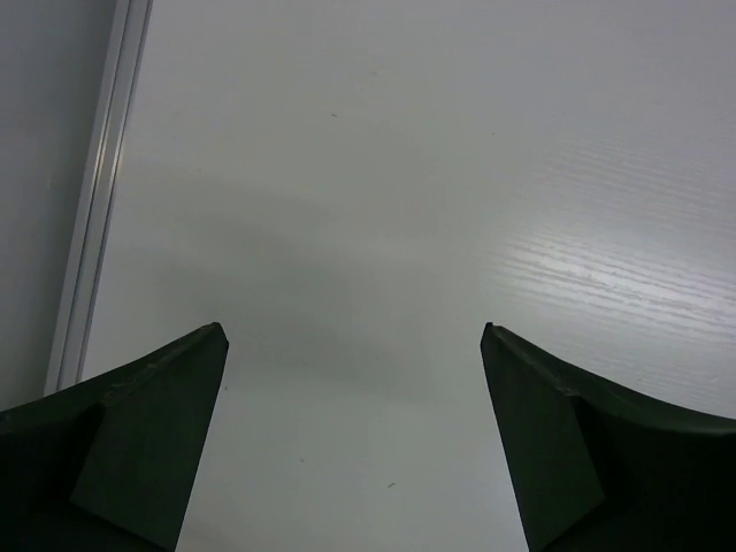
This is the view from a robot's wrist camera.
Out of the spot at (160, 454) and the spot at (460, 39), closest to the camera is the spot at (160, 454).
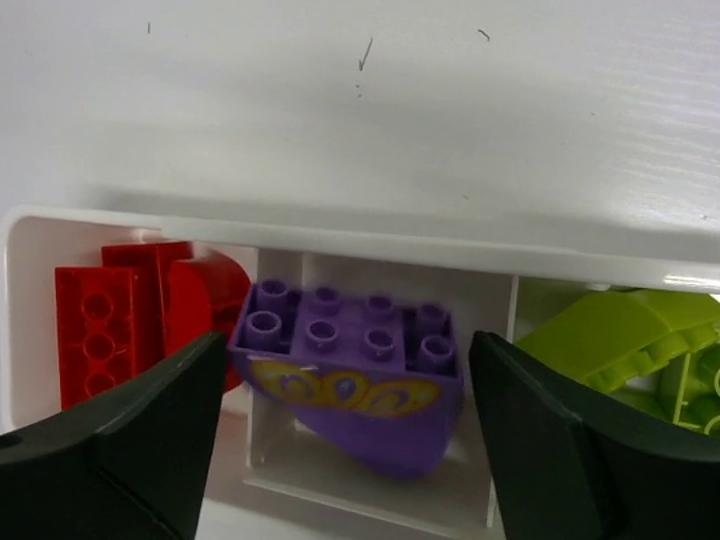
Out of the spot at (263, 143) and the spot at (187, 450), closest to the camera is the spot at (187, 450).
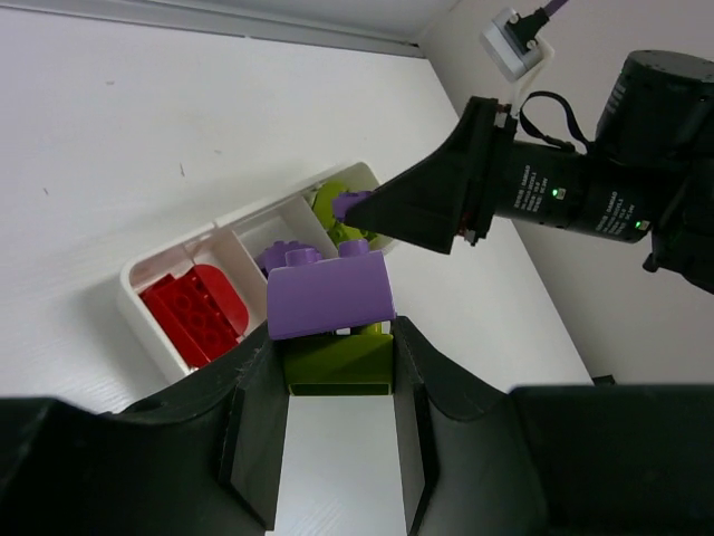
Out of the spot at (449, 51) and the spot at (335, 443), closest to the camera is the spot at (335, 443).
